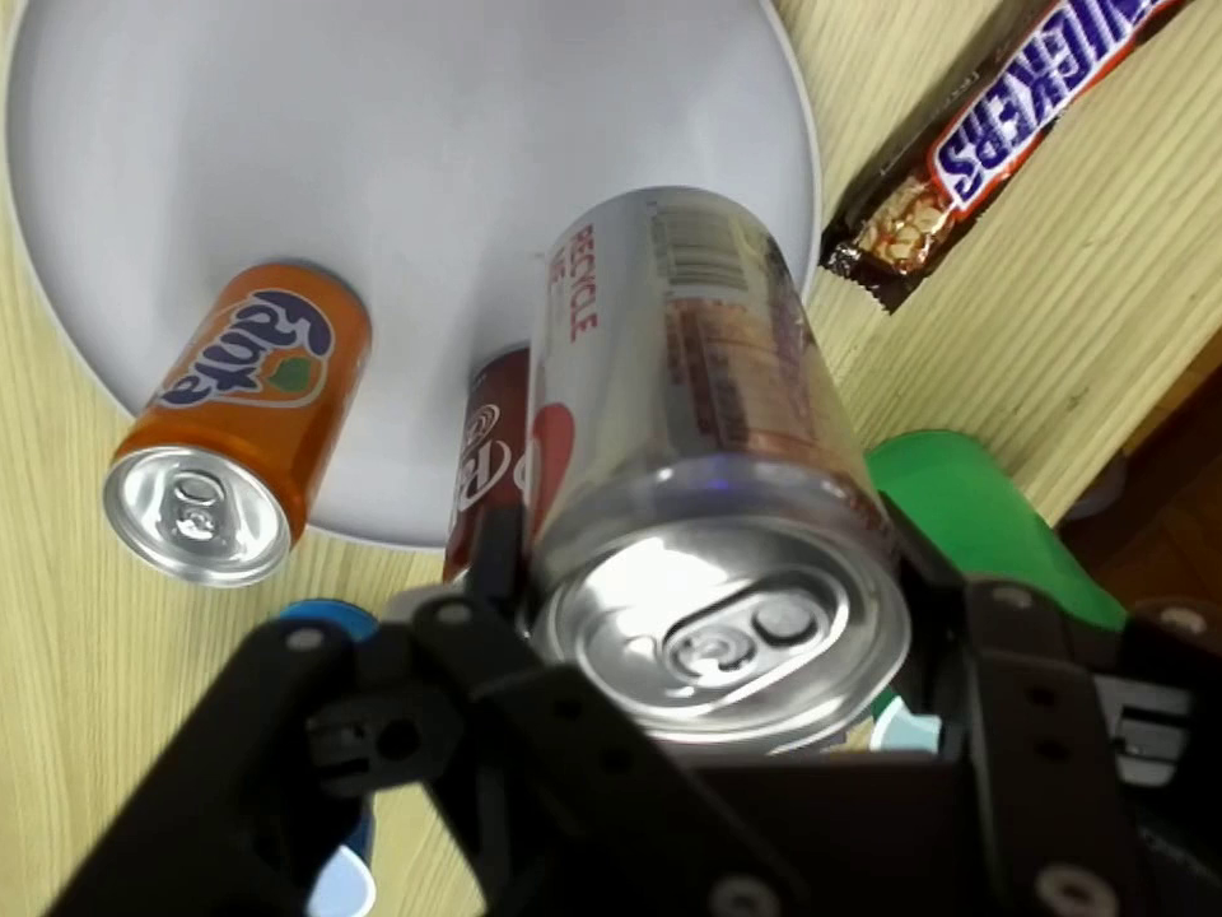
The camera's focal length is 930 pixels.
How much is the width of the orange Fanta can?
(1) 9.4 inches (2) 1.0 inches (3) 2.1 inches (4) 4.5 inches
Answer: (3) 2.1 inches
depth of the orange Fanta can
(1) 10.2 inches (2) 26.5 inches (3) 16.4 inches
Answer: (1) 10.2 inches
Can you tell how far the green cup is from the camera?
(1) 4.9 inches (2) 12.5 inches (3) 20.1 inches (4) 7.8 inches
Answer: (2) 12.5 inches
Can you measure the green cup @ (964,497) to the orange Fanta can @ (238,419)?
(1) 15.7 inches (2) 9.4 inches (3) 5.7 inches
Answer: (2) 9.4 inches
